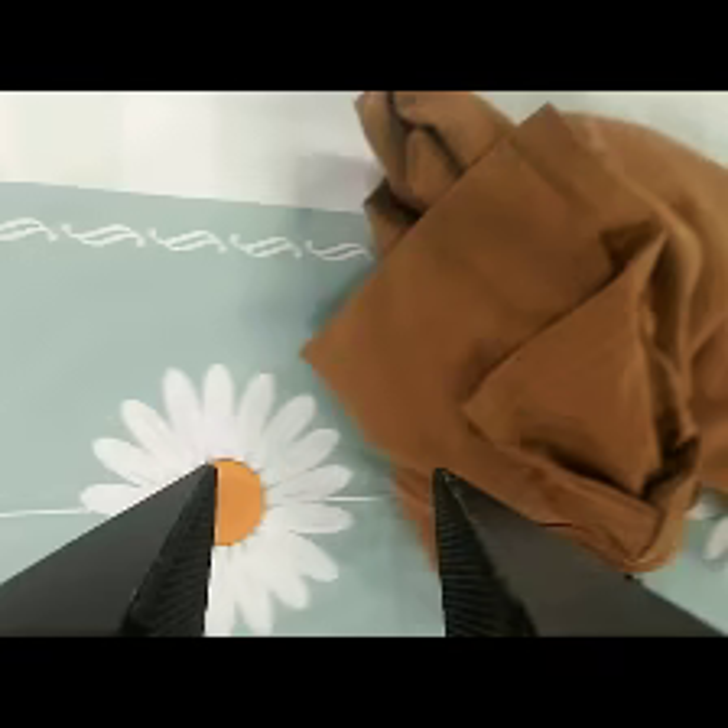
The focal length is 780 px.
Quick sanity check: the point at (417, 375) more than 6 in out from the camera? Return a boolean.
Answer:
true
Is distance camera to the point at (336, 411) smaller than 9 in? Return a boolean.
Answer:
false
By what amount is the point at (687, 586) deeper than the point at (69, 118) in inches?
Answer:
4.5
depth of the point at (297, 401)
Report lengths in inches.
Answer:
13.9
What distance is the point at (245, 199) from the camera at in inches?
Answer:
13.6
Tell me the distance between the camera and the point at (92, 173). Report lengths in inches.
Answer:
12.6
